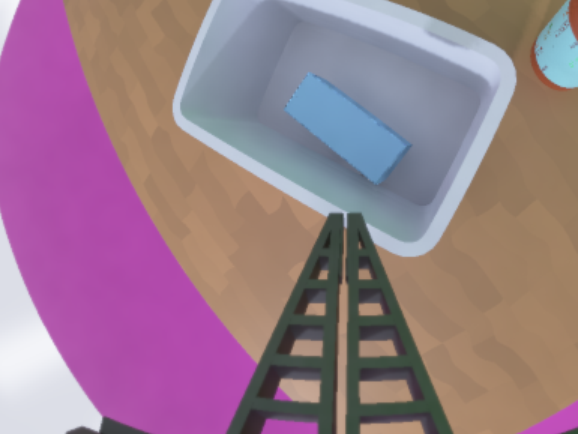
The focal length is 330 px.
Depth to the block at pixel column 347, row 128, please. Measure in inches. Around 7.5 in.
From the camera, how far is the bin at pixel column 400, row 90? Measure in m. Around 0.202 m.
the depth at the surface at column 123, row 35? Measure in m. Around 0.328 m.
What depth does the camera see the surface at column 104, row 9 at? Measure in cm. Around 34.5 cm.
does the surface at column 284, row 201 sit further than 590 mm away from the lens No.
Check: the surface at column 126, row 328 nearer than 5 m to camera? Yes.
